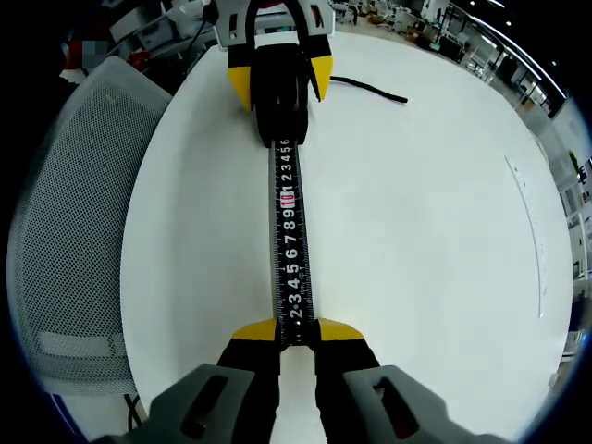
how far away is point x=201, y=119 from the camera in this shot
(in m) 0.191 meters.
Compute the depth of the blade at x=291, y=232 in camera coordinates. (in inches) 5.3 inches.
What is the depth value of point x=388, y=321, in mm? 125 millimeters.
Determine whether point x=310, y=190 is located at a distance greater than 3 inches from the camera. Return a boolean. True
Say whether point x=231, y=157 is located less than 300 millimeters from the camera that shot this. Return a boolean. True
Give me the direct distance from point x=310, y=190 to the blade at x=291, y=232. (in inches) 1.7 inches.
